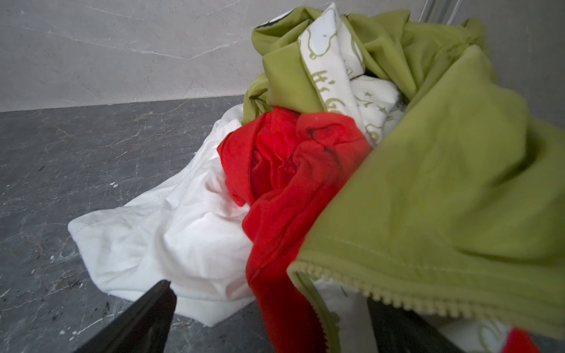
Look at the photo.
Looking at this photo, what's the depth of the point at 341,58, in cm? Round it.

The depth is 14 centimeters.

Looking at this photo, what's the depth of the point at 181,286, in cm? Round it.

I'd estimate 15 centimeters.

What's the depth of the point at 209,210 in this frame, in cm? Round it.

It's 17 centimeters away.

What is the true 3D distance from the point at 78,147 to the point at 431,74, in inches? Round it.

It's about 18 inches.

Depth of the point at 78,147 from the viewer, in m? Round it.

About 0.32 meters from the camera.

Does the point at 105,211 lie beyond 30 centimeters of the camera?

no

